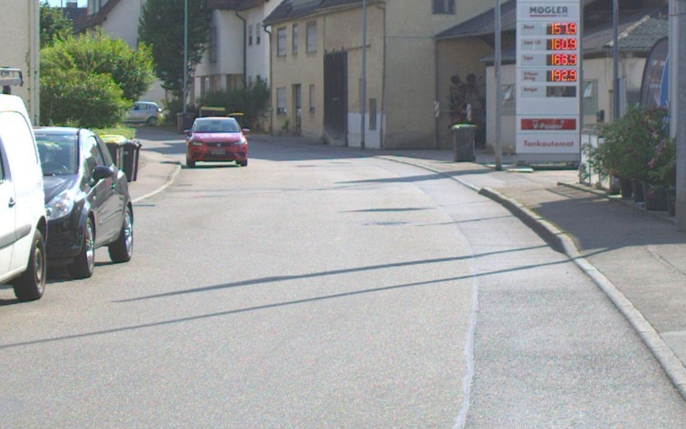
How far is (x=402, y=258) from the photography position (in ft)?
83.9

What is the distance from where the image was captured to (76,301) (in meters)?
19.7

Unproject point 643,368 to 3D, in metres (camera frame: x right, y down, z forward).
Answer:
(1.85, 0.94, 14.26)

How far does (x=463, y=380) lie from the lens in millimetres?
13631

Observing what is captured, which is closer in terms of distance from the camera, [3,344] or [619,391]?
[619,391]

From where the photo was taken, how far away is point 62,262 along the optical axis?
1989 centimetres

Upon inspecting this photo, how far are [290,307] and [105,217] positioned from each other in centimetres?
360

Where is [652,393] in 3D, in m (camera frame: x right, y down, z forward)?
(1.74, 1.00, 12.98)

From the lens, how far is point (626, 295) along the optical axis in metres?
19.5

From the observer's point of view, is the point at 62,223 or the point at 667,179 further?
the point at 667,179

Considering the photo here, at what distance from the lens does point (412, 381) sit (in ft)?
44.8

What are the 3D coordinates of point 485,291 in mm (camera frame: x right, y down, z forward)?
(1264, 680, 20426)

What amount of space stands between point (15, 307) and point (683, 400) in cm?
806

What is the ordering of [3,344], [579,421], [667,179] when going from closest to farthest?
[579,421]
[3,344]
[667,179]

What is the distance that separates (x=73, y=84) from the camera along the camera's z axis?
6580 cm

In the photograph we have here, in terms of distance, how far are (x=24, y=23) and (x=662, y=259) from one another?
33065 mm

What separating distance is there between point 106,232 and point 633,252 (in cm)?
604

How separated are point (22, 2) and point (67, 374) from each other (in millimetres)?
41466

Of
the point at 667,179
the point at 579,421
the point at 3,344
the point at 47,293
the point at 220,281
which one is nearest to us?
the point at 579,421

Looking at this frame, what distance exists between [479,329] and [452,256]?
8876 mm

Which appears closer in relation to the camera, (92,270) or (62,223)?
(62,223)

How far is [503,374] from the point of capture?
1406 centimetres

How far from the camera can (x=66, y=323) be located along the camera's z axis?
1768 cm
